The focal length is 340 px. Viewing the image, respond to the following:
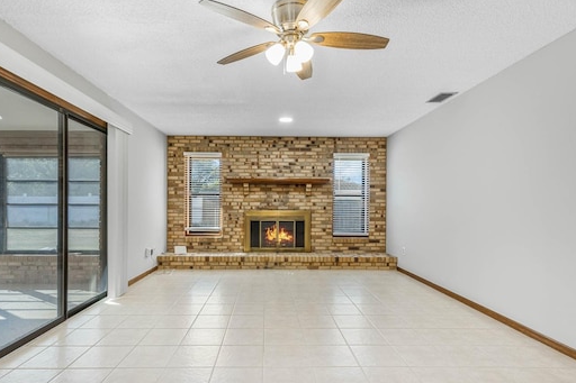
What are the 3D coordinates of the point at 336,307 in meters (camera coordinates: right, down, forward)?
(0.55, 1.31, 3.79)

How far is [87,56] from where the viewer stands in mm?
2976

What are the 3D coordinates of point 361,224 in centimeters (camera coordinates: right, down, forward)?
(142, 64, 663)

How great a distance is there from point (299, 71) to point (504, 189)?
7.60 feet

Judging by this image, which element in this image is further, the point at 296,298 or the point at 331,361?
the point at 296,298

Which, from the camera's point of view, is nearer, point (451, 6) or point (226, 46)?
point (451, 6)

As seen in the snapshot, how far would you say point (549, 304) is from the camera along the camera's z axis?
2.82 meters

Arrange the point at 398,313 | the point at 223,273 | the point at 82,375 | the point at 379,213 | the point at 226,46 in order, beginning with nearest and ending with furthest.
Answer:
the point at 82,375 → the point at 226,46 → the point at 398,313 → the point at 223,273 → the point at 379,213

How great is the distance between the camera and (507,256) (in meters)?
3.31

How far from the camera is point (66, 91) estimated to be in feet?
10.1

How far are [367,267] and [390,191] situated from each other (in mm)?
1486

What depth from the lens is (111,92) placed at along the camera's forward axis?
12.8ft

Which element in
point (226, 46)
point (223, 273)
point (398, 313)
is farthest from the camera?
point (223, 273)

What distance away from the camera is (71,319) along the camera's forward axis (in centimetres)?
321

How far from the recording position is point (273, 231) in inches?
254

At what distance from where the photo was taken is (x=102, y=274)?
3963mm

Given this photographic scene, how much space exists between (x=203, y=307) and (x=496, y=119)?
3653mm

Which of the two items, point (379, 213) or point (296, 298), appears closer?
point (296, 298)

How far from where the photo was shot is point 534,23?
2.56 meters

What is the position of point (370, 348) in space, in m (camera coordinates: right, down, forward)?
(0.66, 1.26, 2.67)

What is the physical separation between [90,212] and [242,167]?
3.13 metres

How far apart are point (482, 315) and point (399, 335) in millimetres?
1201

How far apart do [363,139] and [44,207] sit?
5.31 meters
